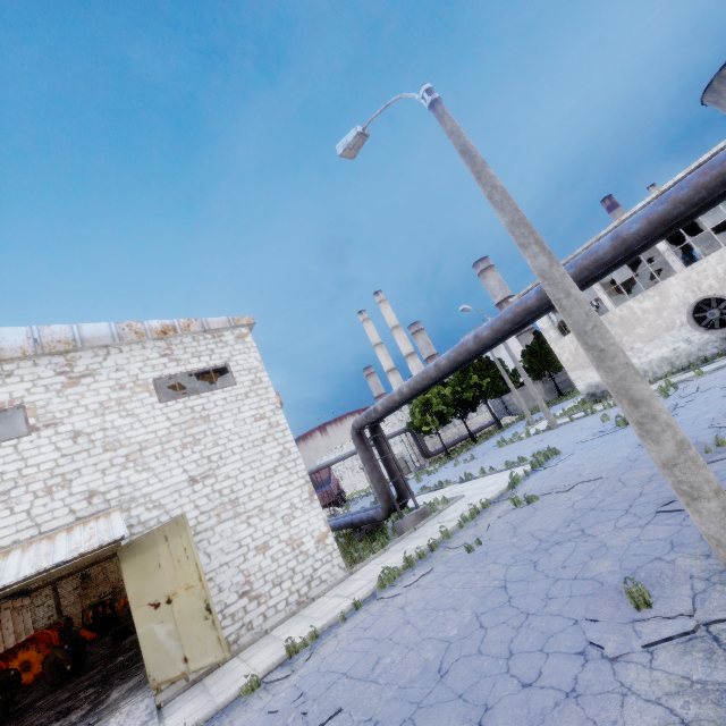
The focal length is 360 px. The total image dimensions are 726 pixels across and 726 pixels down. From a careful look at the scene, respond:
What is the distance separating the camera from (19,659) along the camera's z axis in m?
21.9

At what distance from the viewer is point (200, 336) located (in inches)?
597

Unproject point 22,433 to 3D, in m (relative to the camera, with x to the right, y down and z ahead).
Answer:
(-16.57, 3.45, 17.64)

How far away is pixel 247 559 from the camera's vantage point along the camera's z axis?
12359 millimetres

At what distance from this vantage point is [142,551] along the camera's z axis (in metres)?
10.5

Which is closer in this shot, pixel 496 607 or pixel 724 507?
pixel 724 507

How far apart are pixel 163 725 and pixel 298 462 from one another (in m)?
7.95

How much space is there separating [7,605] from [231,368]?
158ft

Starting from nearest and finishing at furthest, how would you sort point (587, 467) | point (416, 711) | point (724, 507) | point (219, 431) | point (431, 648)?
point (724, 507) < point (416, 711) < point (431, 648) < point (587, 467) < point (219, 431)

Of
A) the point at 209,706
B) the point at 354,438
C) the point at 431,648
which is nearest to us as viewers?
the point at 431,648

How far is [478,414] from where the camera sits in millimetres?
58562

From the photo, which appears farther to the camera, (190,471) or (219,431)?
(219,431)

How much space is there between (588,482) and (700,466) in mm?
7003

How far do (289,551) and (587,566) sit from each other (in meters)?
9.87

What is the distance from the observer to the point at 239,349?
15750mm

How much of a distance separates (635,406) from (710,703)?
10.2ft

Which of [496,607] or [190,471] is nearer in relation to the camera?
[496,607]

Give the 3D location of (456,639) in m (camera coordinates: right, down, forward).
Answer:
(1.61, 4.76, 6.26)

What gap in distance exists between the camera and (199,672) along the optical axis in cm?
1052

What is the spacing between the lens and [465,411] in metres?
43.4

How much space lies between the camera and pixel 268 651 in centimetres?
983

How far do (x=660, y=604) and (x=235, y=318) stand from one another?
1561cm

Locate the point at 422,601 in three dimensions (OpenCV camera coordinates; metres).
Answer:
(1.37, 5.48, 8.33)
